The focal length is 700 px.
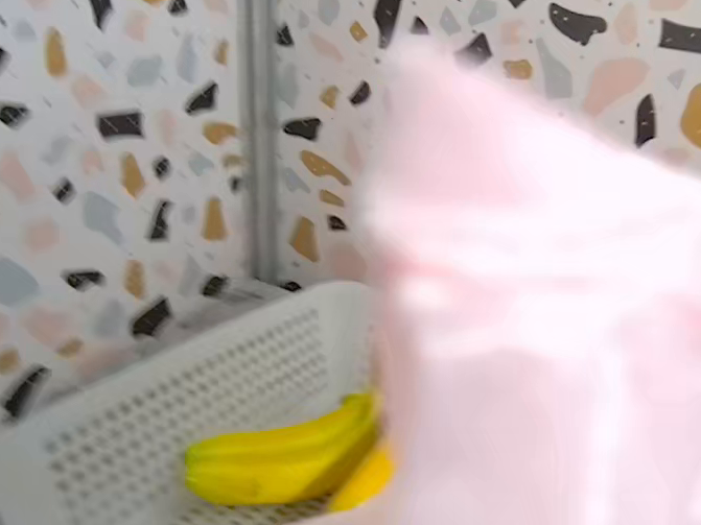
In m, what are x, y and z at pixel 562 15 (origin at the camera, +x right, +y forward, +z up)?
(0.216, 0.702, 0.232)

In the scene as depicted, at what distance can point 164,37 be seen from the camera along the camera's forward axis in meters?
0.757

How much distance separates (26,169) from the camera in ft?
2.186

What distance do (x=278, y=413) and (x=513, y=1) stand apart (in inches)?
17.38

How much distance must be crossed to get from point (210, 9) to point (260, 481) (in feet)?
1.515

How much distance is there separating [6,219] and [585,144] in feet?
2.206

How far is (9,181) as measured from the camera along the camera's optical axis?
658 millimetres

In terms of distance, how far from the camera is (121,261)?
772 millimetres

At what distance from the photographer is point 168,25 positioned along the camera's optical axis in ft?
2.484

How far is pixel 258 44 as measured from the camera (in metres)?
0.841

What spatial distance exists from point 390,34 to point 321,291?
283 millimetres

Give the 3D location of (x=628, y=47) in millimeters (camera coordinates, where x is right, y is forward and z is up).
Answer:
(279, 680, 202)

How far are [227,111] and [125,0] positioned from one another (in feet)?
0.523

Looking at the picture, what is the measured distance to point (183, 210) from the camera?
0.829 m

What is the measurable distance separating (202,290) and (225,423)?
11.45 inches

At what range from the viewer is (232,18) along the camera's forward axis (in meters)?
0.824

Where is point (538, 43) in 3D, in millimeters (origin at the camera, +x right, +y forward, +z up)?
(197, 720, 209)

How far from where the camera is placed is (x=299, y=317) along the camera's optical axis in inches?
26.23
